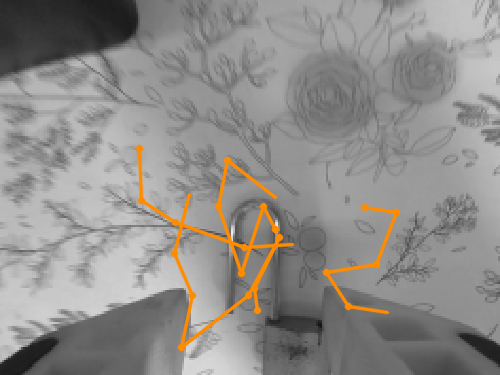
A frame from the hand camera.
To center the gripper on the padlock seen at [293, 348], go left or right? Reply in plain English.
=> I'm going with right.
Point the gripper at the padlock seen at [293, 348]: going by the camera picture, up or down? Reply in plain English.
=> Move the hand down.
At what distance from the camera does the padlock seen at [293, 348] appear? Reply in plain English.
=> I'd say 13.2 cm.
